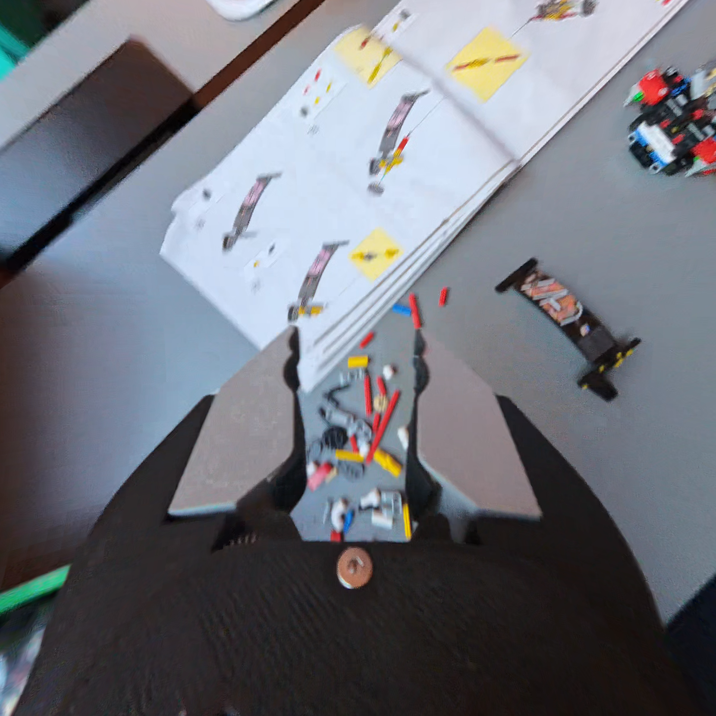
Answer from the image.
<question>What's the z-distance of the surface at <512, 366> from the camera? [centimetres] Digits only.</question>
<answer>24.8</answer>
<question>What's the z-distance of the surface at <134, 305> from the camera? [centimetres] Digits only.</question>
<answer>27.0</answer>
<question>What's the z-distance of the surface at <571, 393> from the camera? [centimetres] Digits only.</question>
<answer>24.3</answer>
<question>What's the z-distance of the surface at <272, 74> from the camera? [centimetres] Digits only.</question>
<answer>28.5</answer>
